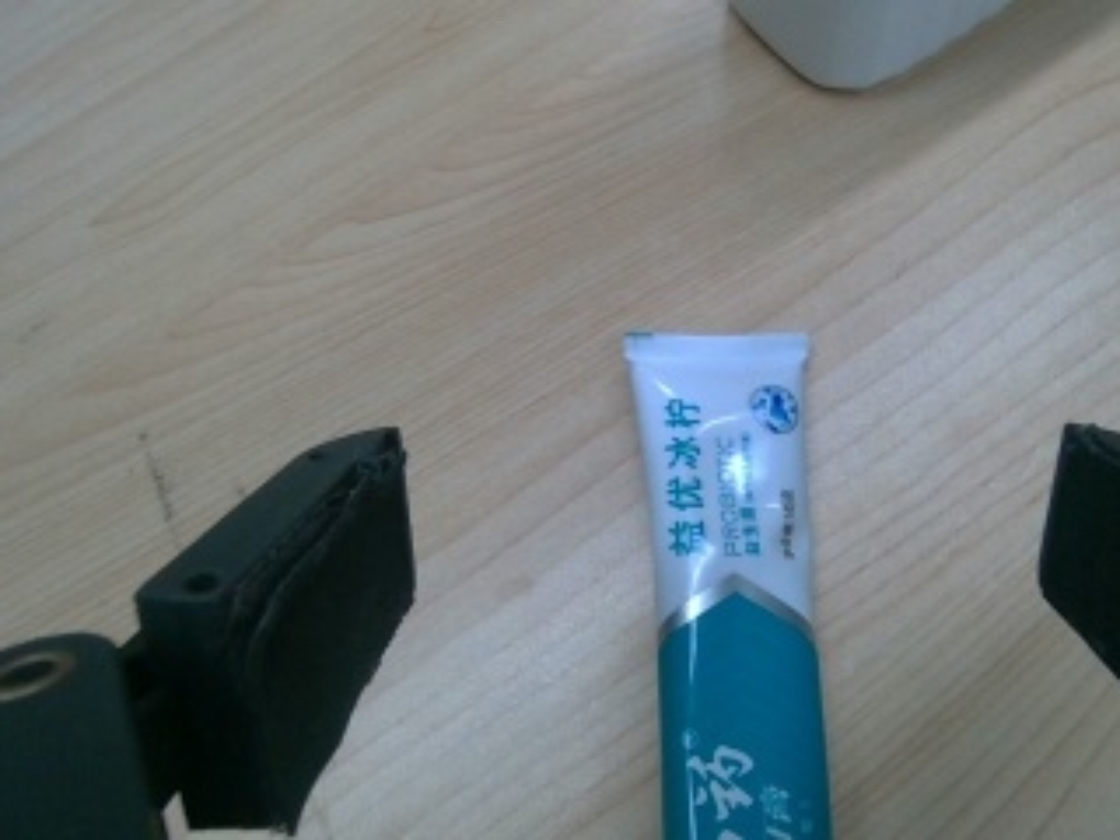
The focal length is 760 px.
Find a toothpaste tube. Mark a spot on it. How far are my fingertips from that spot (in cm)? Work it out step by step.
Where the fingertips would meet: pixel (709, 470), depth ≈ 11.4 cm
Toothpaste tube: pixel (719, 383), depth ≈ 18.4 cm
Forward = object depth - fingertip depth = 18.4 - 11.4 = 7.0 cm
Right of the fingertips ≈ 0.8 cm
Down from the fingertips ≈ -1.6 cm
Straight-line distance = √(forward² + right² + down²) = √(7.0² + 0.8² + (-1.6)²) = 7.2 cm
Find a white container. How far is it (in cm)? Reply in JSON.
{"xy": [852, 43], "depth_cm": 20.1}
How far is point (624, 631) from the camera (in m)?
0.181
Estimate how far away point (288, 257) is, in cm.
22.9
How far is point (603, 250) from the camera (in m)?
0.215
